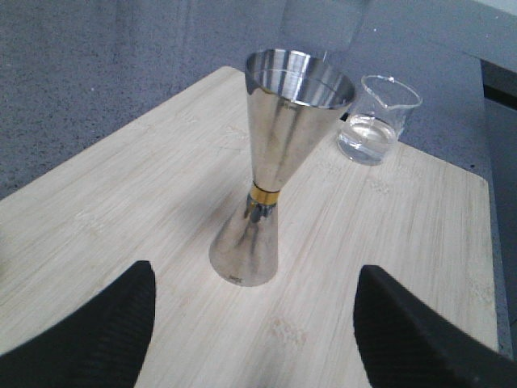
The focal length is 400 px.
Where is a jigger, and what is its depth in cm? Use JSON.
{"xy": [292, 111], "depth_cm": 14.8}
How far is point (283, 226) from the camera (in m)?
0.26
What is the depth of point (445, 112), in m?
0.51
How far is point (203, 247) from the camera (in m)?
0.23
